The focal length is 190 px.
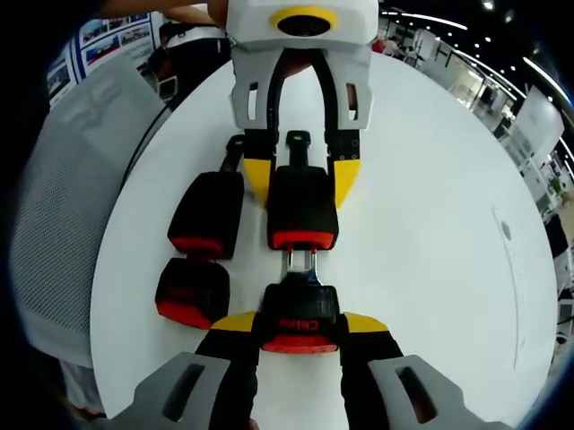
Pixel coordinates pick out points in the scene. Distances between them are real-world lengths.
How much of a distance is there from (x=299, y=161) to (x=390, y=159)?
0.13 metres

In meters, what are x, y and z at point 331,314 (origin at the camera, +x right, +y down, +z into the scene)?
(0.023, 0.056, 0.103)

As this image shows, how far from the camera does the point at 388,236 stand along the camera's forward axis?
0.16 metres

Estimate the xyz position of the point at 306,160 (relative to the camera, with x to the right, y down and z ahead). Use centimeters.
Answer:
(1.4, -6.4, 19.3)

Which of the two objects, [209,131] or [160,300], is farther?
[209,131]

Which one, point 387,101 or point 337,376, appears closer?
point 337,376

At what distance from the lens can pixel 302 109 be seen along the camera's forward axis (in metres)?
0.27

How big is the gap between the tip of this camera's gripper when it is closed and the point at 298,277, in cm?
2.3

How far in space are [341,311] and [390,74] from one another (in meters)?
0.81

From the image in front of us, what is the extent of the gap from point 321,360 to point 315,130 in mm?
260

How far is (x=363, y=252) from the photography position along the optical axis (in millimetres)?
156

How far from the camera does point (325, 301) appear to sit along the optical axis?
10.9 centimetres

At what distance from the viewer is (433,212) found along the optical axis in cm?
18.0

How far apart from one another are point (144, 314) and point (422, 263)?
0.26 metres

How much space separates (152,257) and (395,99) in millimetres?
540

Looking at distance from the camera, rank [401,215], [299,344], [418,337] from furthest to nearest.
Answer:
[401,215], [418,337], [299,344]

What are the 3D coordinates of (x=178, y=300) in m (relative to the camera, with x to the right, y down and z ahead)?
(-0.075, 0.052, 0.101)

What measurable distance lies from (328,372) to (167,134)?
1.201ft

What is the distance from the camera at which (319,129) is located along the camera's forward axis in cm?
24.0

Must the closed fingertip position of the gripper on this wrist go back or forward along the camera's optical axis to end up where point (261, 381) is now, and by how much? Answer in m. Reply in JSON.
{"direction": "back", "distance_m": 0.023}

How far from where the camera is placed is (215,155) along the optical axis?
0.21 m

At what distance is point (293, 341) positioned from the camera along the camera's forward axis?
0.09m

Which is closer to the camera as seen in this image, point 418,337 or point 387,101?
point 418,337

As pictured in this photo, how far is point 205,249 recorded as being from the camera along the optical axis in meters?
0.13

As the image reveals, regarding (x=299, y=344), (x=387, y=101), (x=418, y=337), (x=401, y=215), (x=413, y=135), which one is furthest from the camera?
(x=387, y=101)

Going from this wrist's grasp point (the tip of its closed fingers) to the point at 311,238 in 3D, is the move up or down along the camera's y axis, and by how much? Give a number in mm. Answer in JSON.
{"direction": "up", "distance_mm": 50}

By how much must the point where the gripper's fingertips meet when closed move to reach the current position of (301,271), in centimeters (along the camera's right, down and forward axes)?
(0.3, -2.5, 1.0)
